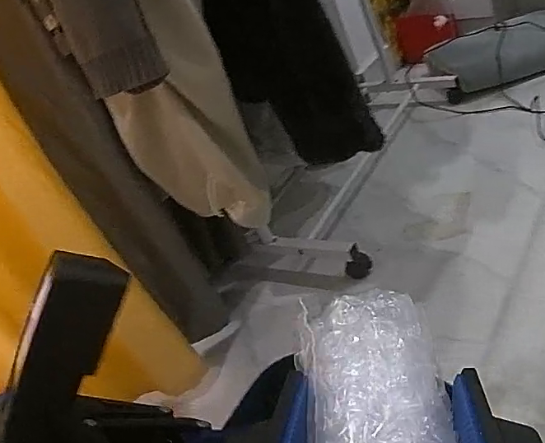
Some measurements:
Guess how far the bubble-wrap wad at (375, 430) is from the lens. Tell me briefly.
Roughly 93mm.

please estimate depth for the spot at (260, 2)
Tell me briefly.
Around 606mm.

From the camera, how far is the spot at (177, 137)? Tell me briefly.
It's roughly 660mm from the lens.

Give me the direct distance from the spot at (177, 137) to the bubble-wrap wad at (375, 430). Tell me briefly.
The distance is about 606mm.

So how far away from us is the spot at (218, 70) in this picture? Tell me briefly.
Close to 605mm.

Give the depth of the spot at (320, 199) relative to the camera. Tell me briefly.
1133mm.

